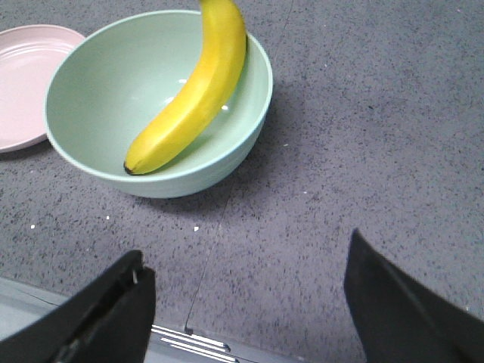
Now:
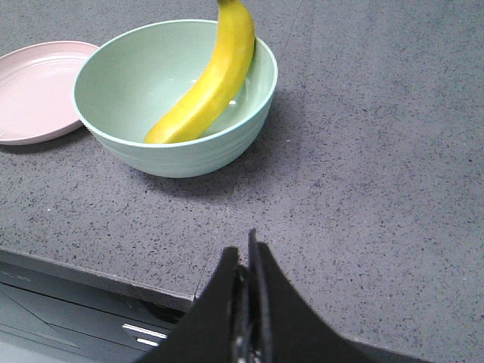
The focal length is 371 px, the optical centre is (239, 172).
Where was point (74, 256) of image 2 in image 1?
[61, 281]
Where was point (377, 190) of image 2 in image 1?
[380, 204]
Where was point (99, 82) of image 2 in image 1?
[76, 89]
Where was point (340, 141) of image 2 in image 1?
[342, 144]
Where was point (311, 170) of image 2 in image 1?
[309, 181]
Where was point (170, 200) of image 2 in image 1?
[159, 216]
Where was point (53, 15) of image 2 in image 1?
out of view
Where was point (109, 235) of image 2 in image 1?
[96, 257]
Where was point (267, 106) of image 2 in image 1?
[261, 123]
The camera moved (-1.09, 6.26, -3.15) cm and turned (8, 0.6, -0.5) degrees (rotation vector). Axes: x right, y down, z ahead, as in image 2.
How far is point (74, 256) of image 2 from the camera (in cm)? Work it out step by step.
In image 1: (61, 281)
Lens distortion: small
Corrected for the turn = (61, 281) rotated by (-8, -0.6, 0.5) degrees = (45, 339)
Disparity in y = 339 - 256 = 83 px
Pixels from centre = 339 - 172 = 167 px
Depth = (focal length * move down - pixels from centre * move ahead) / disparity = (371 * 6.26 - 167 * (-3.15)) / 83 = (2322.46 - (-526.05)) / 83 = 2848.51 / 83 = 34.3 cm
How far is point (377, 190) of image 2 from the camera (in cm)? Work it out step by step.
In image 1: (380, 204)
Lens distortion: small
Corrected for the turn = (380, 204) rotated by (-8, -0.6, 0.5) degrees = (378, 258)
Disparity in y = 258 - 190 = 68 px
Pixels from centre = 258 - 172 = 86 px
Depth = (focal length * move down - pixels from centre * move ahead) / disparity = (371 * 6.26 - 86 * (-3.15)) / 68 = (2322.46 - (-270.9)) / 68 = 2593.36 / 68 = 38.1 cm
